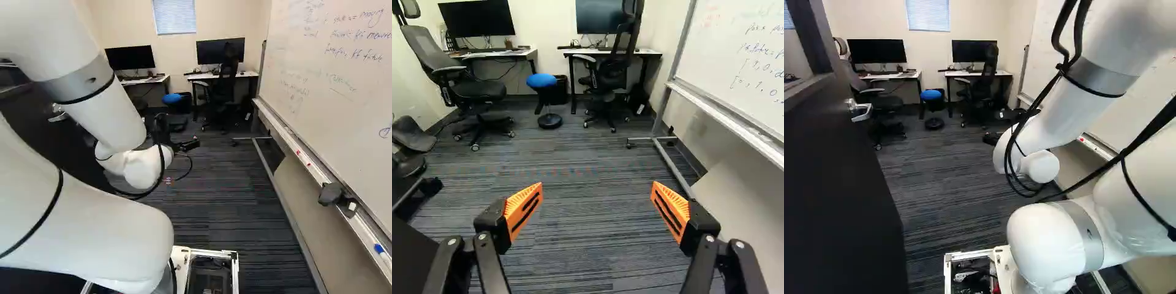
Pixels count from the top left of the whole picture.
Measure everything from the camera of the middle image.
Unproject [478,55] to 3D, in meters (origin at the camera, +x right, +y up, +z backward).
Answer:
(-1.369, 1.166, -1.707)

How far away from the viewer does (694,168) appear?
1355 mm

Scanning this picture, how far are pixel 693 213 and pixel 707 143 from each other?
4.542ft

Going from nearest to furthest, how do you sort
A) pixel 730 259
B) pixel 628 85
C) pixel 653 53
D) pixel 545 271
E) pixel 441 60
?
pixel 730 259, pixel 545 271, pixel 441 60, pixel 653 53, pixel 628 85

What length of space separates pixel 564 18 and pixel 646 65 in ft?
4.278

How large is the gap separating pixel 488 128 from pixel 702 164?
7.740ft

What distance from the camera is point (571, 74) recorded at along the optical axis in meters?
2.214

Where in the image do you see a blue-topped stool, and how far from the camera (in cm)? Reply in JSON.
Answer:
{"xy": [540, 81], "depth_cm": 150.5}

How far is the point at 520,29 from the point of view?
1.953 meters

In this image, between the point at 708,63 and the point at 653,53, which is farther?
the point at 653,53

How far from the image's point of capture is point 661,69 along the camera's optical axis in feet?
6.149

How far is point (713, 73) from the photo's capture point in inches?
31.58

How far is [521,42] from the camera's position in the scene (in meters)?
2.055

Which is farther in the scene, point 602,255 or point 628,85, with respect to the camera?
point 628,85

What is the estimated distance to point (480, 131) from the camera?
169.7 centimetres

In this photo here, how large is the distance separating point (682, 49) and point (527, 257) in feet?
5.652

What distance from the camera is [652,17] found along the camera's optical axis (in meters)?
1.985

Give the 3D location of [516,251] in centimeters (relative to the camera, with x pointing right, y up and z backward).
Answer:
(-45.7, -58.7, -86.3)
